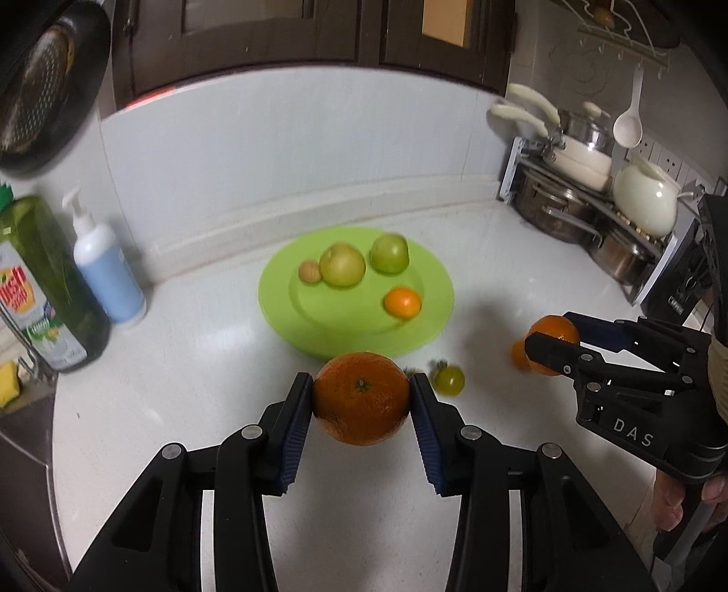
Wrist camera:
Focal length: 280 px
What distance separates the gripped orange at pixel [362, 403] from the camera?
3.9 inches

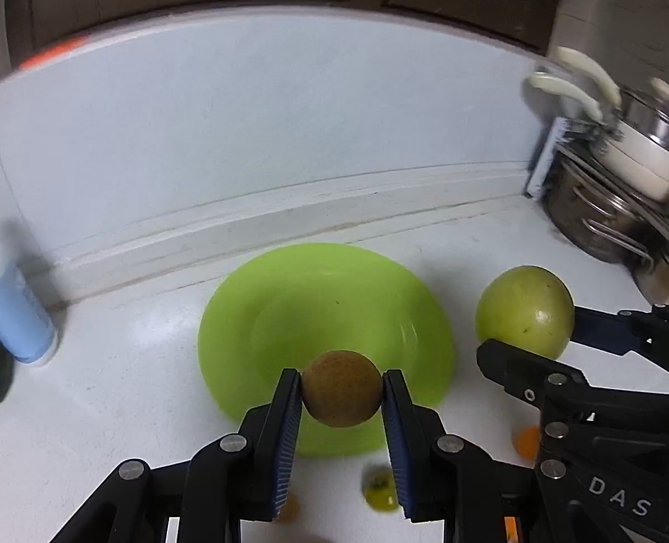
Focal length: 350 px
What distance separates the bare green plate at pixel [289, 304] from the camera?
12.7 inches

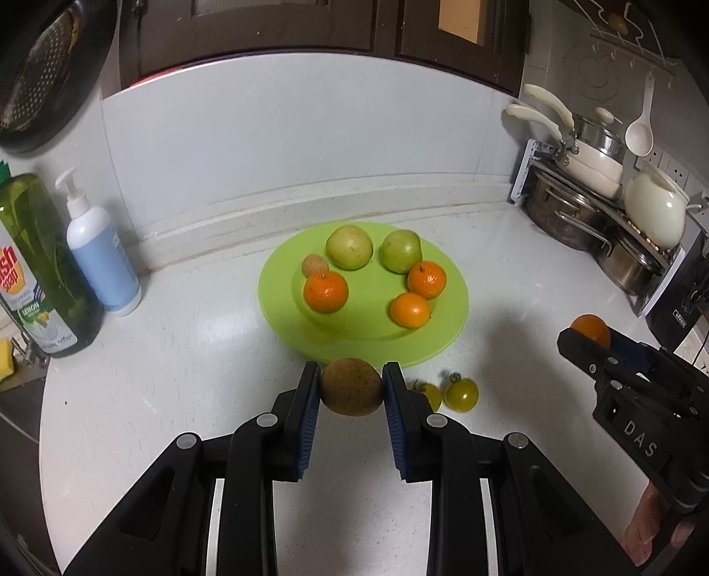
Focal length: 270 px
What distance separates the surface at [165, 247] from the camera?
11.7 inches

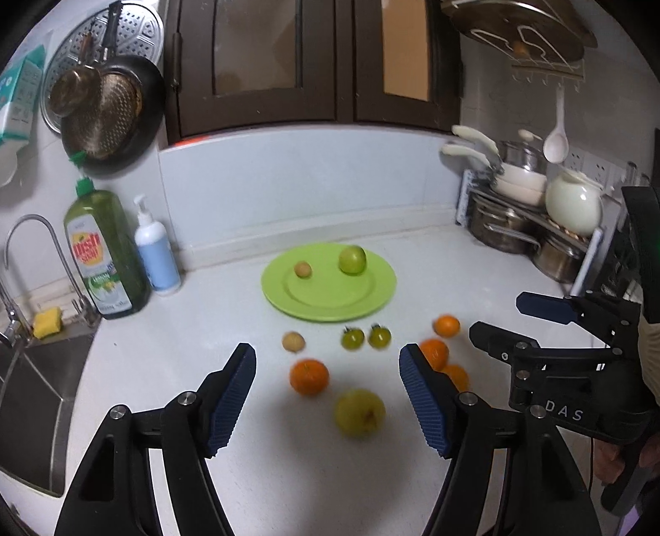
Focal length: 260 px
What distance separates the pump bottle at pixel [157, 256] from the camera?
14.4 inches

